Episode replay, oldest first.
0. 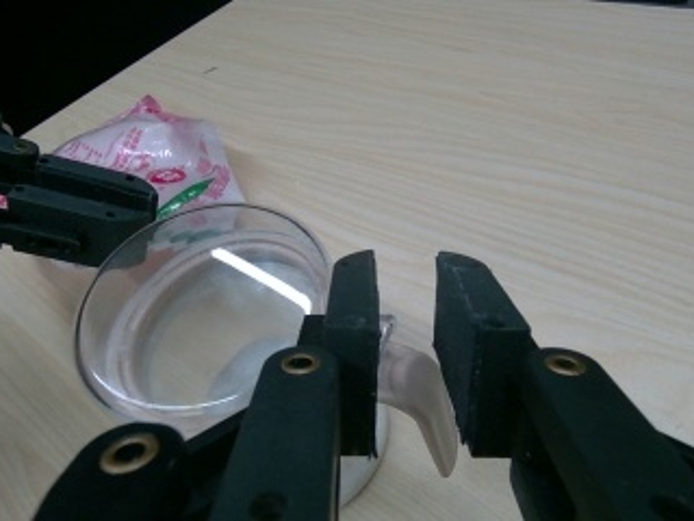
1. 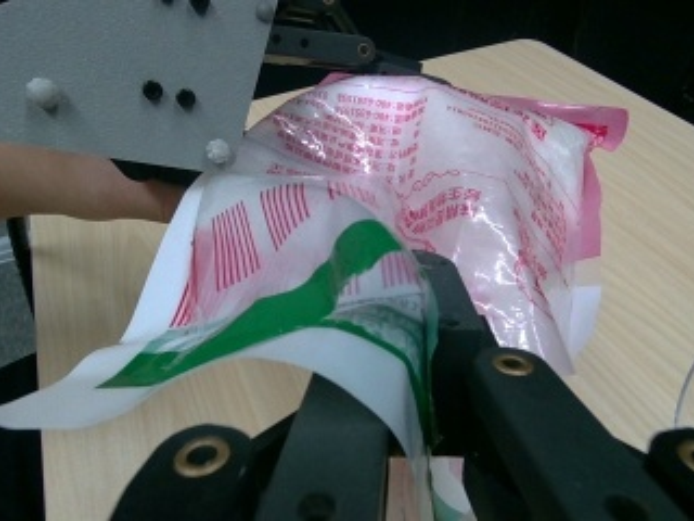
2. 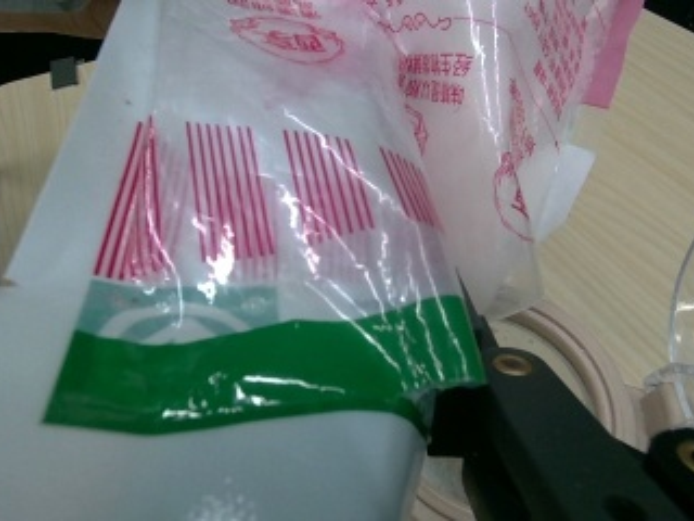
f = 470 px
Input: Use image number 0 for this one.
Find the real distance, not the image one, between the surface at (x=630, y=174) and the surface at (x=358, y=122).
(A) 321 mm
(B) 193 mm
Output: (B)
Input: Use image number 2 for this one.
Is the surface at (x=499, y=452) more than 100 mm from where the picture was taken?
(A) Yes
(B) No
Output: (B)
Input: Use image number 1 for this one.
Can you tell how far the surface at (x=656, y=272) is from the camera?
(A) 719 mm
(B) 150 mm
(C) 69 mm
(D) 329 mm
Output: (D)
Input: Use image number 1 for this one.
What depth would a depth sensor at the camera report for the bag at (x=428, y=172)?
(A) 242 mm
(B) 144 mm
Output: (B)
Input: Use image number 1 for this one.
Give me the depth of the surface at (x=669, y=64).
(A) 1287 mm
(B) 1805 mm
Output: (A)
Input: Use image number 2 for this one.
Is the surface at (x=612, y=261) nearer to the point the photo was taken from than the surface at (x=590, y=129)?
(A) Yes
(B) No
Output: (A)
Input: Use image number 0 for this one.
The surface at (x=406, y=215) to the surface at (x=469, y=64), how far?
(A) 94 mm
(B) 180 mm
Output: (B)
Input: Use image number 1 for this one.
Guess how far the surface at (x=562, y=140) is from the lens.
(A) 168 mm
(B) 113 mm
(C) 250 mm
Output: (A)
